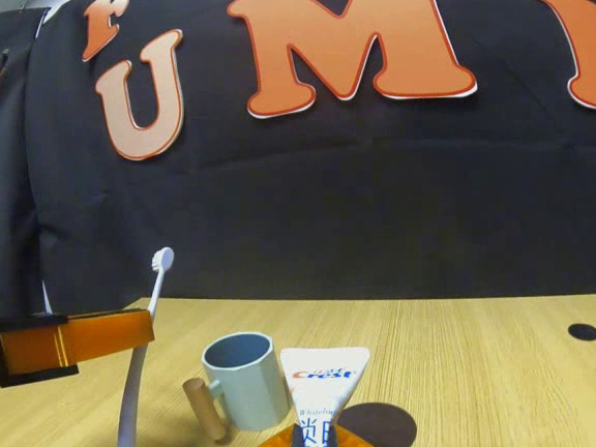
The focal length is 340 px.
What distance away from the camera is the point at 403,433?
0.252 meters

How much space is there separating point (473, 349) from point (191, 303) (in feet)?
1.994

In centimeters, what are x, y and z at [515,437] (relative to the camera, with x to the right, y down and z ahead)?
(21.3, 21.9, 20.2)

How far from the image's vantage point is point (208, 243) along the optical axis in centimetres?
67.4

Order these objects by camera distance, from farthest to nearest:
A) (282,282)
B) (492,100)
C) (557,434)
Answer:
(282,282), (492,100), (557,434)

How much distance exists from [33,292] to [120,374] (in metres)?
0.564

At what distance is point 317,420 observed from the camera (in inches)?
4.73

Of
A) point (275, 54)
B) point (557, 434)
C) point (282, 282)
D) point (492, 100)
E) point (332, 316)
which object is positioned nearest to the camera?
point (557, 434)

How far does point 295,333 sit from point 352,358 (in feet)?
1.213

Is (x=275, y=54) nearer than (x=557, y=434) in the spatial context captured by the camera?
No

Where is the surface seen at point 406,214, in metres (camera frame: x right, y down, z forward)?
(0.172, -0.020, 0.515)

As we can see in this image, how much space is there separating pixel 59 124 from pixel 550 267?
1200mm

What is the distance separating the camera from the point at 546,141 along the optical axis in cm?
38.1

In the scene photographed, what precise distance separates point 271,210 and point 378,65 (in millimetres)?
336

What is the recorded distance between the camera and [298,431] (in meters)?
0.113

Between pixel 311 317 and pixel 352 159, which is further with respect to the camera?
pixel 311 317

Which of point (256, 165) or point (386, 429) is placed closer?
point (386, 429)

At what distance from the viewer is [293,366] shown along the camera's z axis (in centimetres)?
16.6

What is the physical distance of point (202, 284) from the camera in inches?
28.66

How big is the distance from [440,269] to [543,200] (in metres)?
0.227

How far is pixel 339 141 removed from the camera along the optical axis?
1.671 ft

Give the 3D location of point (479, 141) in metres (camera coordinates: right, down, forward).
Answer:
(0.262, -0.151, 0.428)

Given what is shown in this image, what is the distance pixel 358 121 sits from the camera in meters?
0.487
